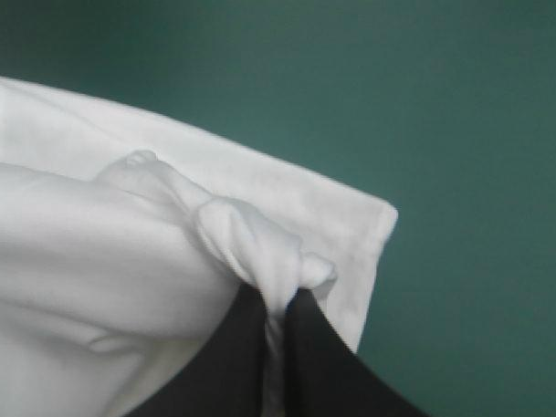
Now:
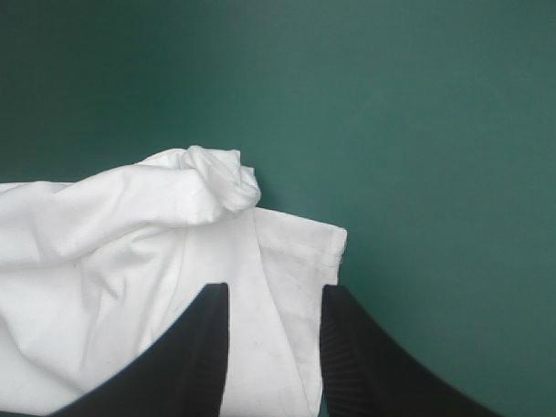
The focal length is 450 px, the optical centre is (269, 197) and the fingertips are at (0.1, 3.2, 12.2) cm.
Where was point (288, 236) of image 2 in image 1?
[320, 207]
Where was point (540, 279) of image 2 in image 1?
out of view
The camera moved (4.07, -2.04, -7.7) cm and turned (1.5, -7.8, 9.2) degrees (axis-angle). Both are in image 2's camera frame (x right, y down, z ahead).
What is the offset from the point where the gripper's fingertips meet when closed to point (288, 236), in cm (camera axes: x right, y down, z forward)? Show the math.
Same point in image 1: (320, 207)
Lens distortion: small
Without the rotation = (320, 207) rotated by (-1.5, 7.8, -9.2) degrees = (385, 206)
Shift in x = 385 − 288 = 97 px
Pixels from centre = 385 − 269 = 116 px
Depth = (focal length × move right − pixels from centre × move ahead) / shift = (450 × 4.07 − 116 × (-7.7)) / 97 = (1831.5 − (-893.2)) / 97 = 2724.7 / 97 = 28.1 cm
Right of the camera = (x − centre x) × depth / focal length = (288 − 269) × 28.1 / 450 = 1.2 cm
Down from the camera = (y − centre y) × depth / focal length = (236 − 197) × 28.1 / 450 = 2.4 cm
From the fingertips = (right, down, depth) − fingertips = (1.2, 2.4, 28.1) − (0.1, 3.2, 12.2) = (1.1, -0.8, 15.9) cm
Would closing now pinch that exact spot? no
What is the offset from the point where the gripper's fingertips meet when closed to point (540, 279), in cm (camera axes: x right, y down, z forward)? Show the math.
Same point in image 1: out of view, so can't triangulate
Estimated depth ≈ 25.8 cm
Right of the camera ≈ 15.4 cm
Down from the camera ≈ 4.6 cm
From the fingertips = (right, down, depth) − fingertips = (15.4, 4.6, 25.8) − (0.1, 3.2, 12.2) = (15.3, 1.4, 13.6) cm
Would closing now pinch that exact spot? no
